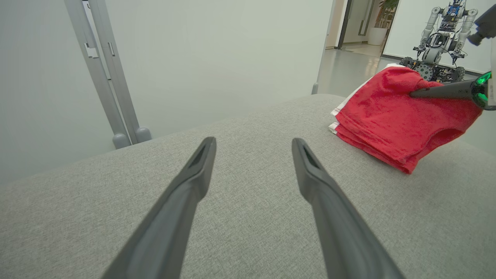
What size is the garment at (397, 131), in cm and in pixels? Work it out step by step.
Real size: about 14.2 cm
Edges: (382, 161), (424, 80)
Size in pixels = sqrt((424 - 382)^2 + (161 - 80)^2) = 91 px
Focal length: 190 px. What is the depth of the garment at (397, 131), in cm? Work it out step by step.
Distance from the camera = focal length * real size / size in pixels = 190 * 14.2 / 91 = 29.6 cm
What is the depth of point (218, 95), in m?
0.767
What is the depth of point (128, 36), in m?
0.509
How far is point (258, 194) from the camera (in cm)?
23.5
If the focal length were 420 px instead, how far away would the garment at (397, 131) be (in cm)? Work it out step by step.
Distance from the camera = focal length * real size / size in pixels = 420 * 14.2 / 91 = 65.5 cm
